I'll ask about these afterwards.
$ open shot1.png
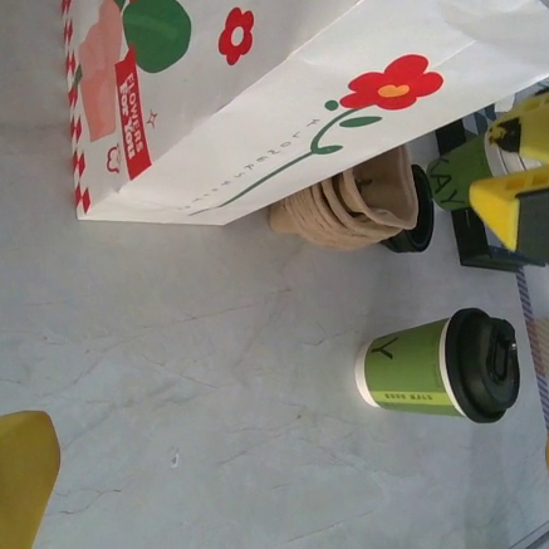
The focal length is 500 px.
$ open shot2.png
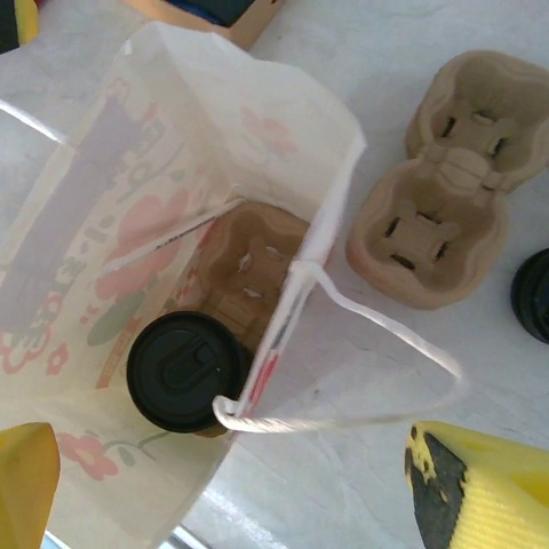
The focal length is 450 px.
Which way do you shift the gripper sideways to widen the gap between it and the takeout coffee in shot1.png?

left

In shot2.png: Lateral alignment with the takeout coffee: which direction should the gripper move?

left

